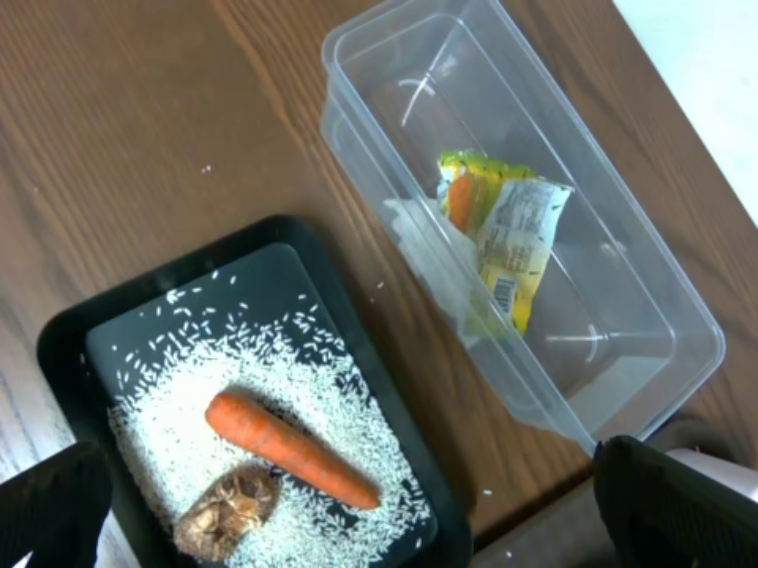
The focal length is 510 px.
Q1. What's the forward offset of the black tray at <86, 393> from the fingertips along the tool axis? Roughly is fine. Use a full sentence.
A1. The gripper's remaining advance to be level with the black tray at <86, 393> is 199 millimetres.

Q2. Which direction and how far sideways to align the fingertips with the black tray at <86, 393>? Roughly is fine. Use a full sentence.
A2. With respect to the gripper tips, the lateral displacement of the black tray at <86, 393> is 176 millimetres to the left.

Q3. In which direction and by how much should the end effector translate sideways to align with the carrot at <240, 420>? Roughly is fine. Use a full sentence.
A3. The TCP must translate sideways to align with the carrot at <240, 420>, by 73 millimetres to the left.

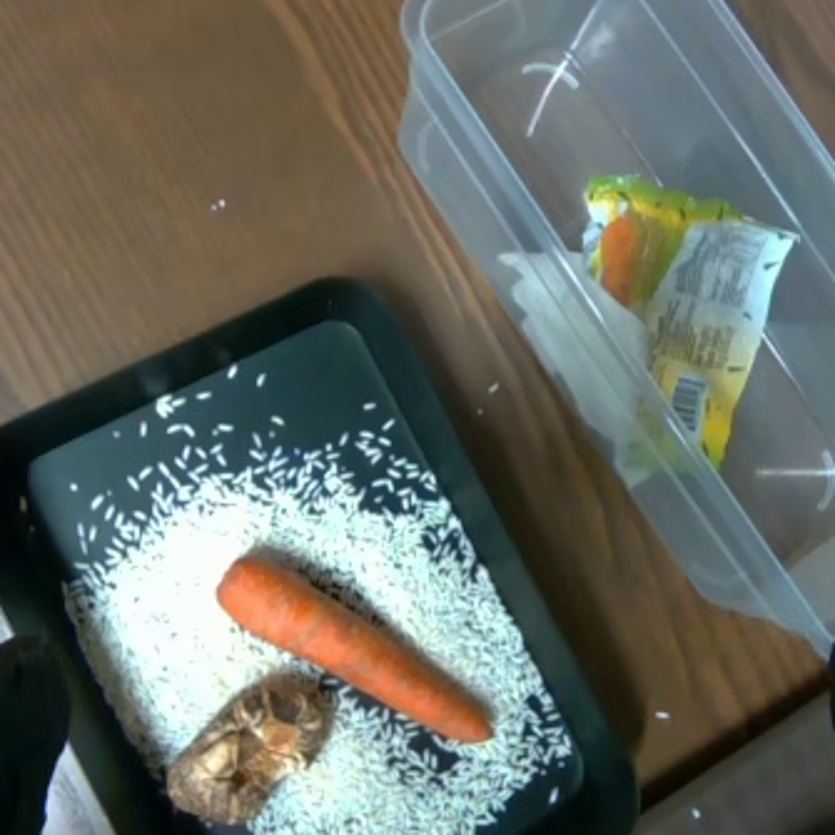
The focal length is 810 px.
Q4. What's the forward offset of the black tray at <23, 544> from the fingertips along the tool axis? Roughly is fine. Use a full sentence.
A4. The gripper's remaining advance to be level with the black tray at <23, 544> is 202 millimetres.

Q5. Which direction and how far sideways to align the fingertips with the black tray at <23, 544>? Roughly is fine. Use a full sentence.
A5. With respect to the gripper tips, the lateral displacement of the black tray at <23, 544> is 179 millimetres to the left.

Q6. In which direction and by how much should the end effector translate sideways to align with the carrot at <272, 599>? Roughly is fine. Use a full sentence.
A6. The TCP must translate sideways to align with the carrot at <272, 599>, by 73 millimetres to the left.

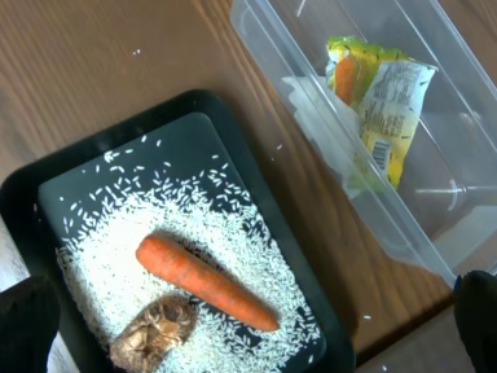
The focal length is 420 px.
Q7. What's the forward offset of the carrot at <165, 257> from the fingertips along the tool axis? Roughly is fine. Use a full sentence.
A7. The gripper's remaining advance to be level with the carrot at <165, 257> is 189 millimetres.

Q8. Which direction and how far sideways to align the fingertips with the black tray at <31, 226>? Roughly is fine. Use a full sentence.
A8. With respect to the gripper tips, the lateral displacement of the black tray at <31, 226> is 181 millimetres to the left.

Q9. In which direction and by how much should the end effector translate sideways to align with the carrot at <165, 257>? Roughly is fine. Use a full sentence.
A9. The TCP must translate sideways to align with the carrot at <165, 257>, by 73 millimetres to the left.

